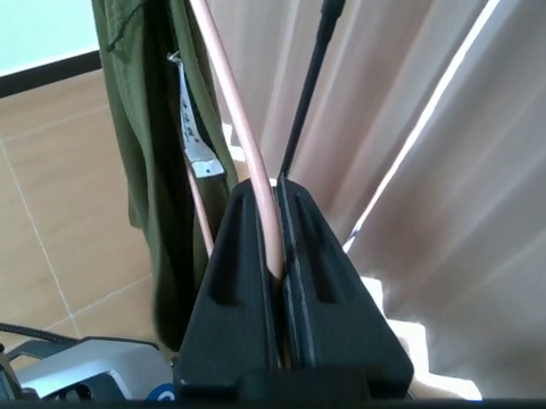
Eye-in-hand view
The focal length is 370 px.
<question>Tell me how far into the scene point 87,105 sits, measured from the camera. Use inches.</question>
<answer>57.7</answer>
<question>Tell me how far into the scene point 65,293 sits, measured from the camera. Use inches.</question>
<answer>40.6</answer>
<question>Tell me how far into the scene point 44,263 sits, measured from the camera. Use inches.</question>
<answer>42.3</answer>
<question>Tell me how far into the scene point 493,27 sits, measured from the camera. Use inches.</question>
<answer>22.1</answer>
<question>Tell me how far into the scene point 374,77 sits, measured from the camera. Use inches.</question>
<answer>29.4</answer>
